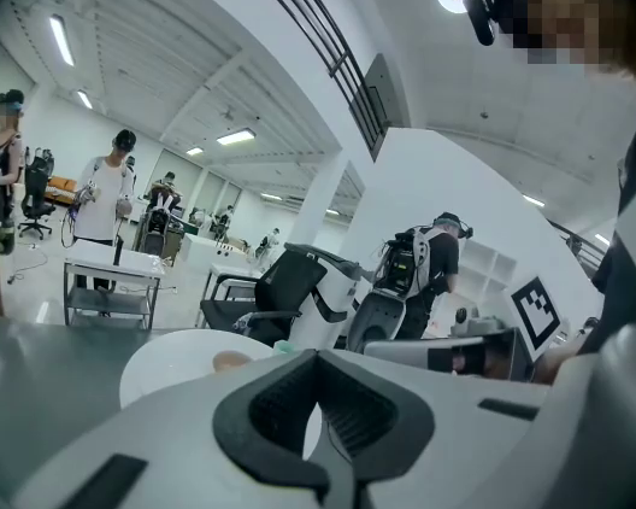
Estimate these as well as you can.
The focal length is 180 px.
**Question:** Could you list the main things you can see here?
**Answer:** People, office chairs, tables, white plate, backpack, marker board, railing, ceiling lights, gripper

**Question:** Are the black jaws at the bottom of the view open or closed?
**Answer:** Closed at the tips

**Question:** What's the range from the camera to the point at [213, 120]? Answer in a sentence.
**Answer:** The distance from the camera to the point at [213, 120] comes out to 2.70m.

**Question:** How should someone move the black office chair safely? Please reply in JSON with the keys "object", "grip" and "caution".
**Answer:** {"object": "black office chair", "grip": "hold the backrest or armrests", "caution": "push it slowly and watch for people and furniture nearby"}

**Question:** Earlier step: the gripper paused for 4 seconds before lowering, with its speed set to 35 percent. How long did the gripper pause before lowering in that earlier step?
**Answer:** 4 seconds

